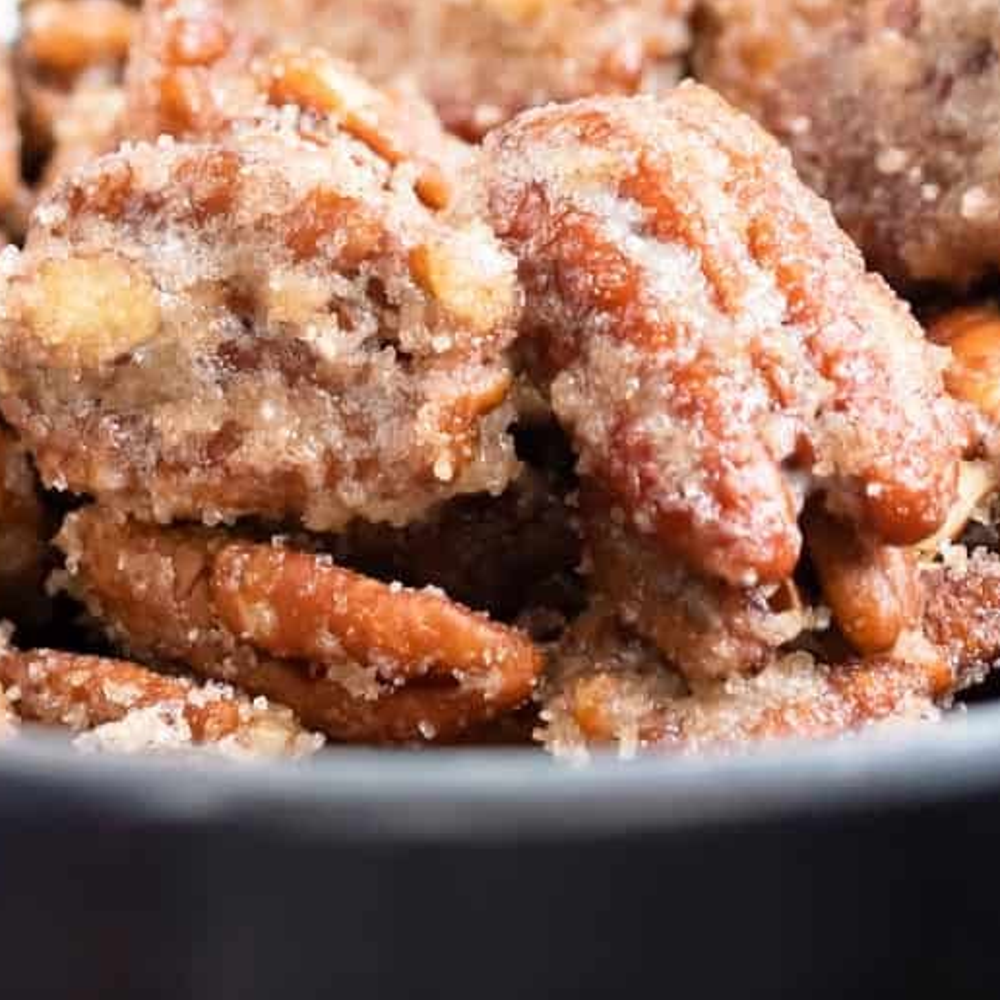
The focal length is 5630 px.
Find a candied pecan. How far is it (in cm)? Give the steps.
Pixel: (716, 340)
Endpoints: (549, 111), (869, 535)
Span in pixels = √((869 − 549)² + (535 − 111)²) = 531 px
Real span ≈ 3.0 cm
Distance = focal length × real span / span in pixels = 5630 × 3.0 / 531 = 31.8 cm
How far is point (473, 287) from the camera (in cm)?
31.3
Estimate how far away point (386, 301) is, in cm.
31.6
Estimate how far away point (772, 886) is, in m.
0.262
